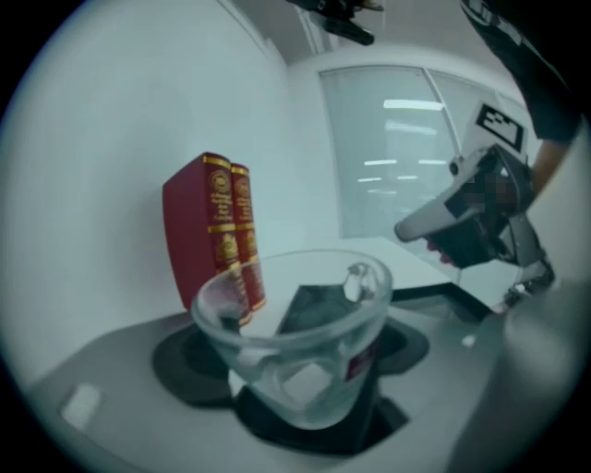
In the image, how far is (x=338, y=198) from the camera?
990 millimetres

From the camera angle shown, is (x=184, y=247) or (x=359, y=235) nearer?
(x=184, y=247)

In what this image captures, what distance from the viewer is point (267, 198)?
58.2cm

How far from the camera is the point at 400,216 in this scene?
0.871m

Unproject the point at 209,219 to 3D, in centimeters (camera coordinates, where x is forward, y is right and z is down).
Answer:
(16.0, -11.2, -2.3)

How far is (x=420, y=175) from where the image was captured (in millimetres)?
775

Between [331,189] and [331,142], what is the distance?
1.266 ft

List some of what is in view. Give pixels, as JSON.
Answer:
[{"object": "clear glass cup", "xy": [295, 341]}]

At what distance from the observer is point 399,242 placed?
888mm

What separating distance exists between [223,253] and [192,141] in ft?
1.020

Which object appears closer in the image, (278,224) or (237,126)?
(237,126)

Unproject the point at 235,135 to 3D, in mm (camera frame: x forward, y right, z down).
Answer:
(385, -210, -346)

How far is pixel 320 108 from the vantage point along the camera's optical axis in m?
0.917

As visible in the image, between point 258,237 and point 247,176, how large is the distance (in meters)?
0.323

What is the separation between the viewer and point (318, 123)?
94.5 centimetres

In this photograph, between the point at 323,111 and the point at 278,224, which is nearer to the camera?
the point at 278,224

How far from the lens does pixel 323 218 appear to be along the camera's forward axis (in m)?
1.033

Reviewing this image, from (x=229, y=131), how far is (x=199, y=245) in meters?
0.412
